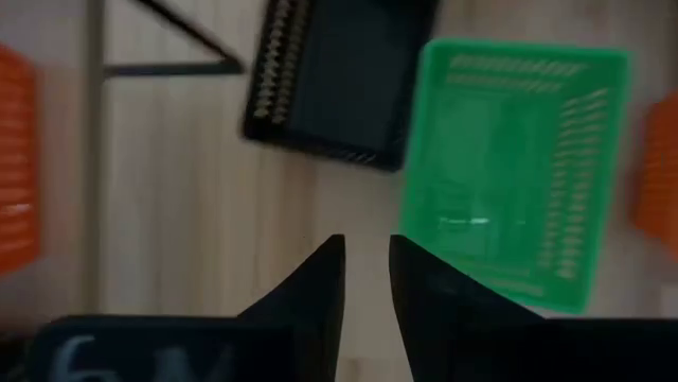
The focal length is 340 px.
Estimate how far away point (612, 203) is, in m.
0.24
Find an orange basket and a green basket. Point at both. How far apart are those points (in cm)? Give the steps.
Orange basket: at (19, 240), depth ≈ 30.0 cm
Green basket: at (519, 104), depth ≈ 24.8 cm
Difference in the image plane ≈ 42.7 cm
Depth difference = 30.0 - 24.8 = 5.2 cm
Total distance = √(difference in the image plane² + depth difference²) = √(42.7² + 5.2²) = 43.0 cm
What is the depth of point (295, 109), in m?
0.27
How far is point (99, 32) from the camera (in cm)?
31.2
